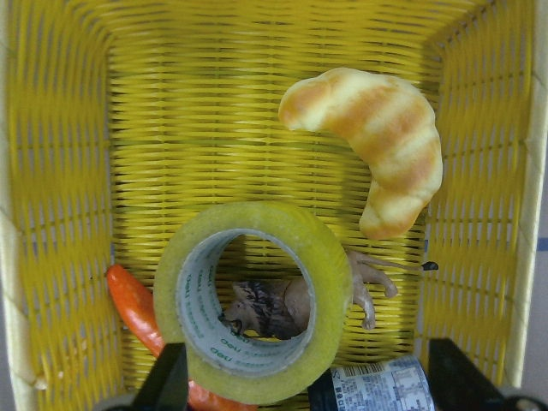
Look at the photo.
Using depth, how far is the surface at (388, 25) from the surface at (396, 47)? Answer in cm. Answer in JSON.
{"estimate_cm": 1.5}
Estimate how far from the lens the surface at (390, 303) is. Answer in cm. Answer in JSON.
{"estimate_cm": 28.3}
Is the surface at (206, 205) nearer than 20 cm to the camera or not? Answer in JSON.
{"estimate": false}
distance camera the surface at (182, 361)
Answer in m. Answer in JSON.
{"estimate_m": 0.141}
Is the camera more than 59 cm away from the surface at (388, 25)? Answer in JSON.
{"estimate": false}
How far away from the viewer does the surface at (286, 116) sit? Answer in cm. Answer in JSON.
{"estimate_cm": 23.6}
